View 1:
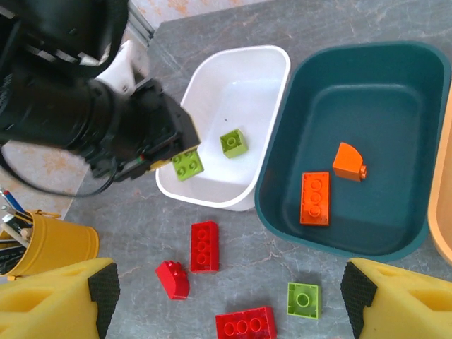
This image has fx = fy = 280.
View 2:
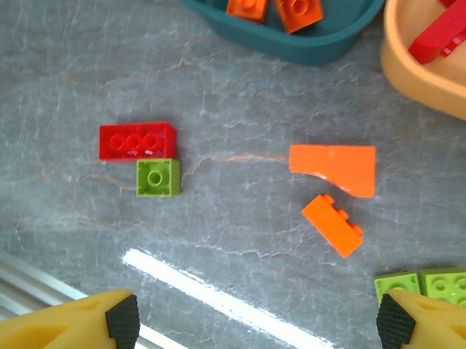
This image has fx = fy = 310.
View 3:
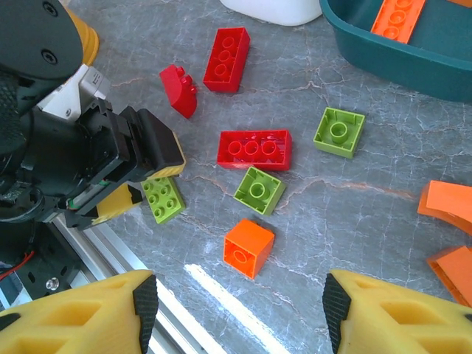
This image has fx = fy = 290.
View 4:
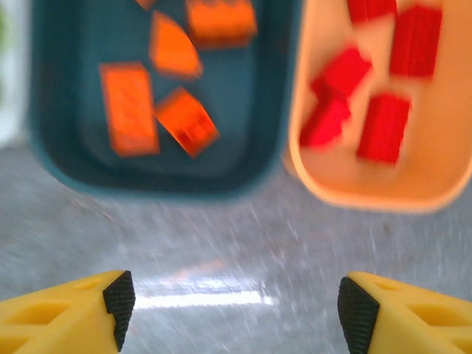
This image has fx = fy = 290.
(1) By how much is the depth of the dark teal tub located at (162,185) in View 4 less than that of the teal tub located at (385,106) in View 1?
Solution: 13.0 centimeters
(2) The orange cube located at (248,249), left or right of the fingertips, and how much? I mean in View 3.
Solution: 0.7 centimeters right
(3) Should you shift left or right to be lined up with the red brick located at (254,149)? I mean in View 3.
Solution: Right
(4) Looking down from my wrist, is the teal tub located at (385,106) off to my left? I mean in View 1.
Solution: No
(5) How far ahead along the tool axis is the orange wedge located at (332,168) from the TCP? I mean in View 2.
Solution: Roughly 14.7 centimeters
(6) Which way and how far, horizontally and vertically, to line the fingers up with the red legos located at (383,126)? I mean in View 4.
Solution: 13.4 centimeters right; 0.0 centimeters up
